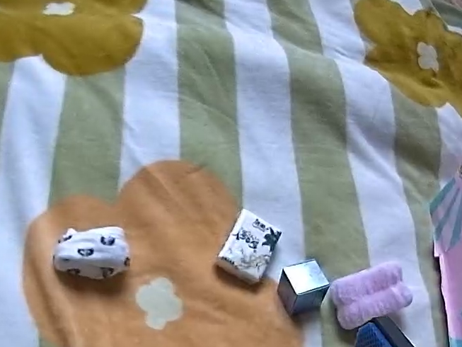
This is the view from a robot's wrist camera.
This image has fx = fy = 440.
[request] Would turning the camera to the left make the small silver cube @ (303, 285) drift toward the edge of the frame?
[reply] yes
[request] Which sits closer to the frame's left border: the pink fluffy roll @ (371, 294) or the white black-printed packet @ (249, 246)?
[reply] the white black-printed packet
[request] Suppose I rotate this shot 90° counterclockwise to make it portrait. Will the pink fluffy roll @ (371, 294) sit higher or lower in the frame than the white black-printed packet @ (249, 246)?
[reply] higher
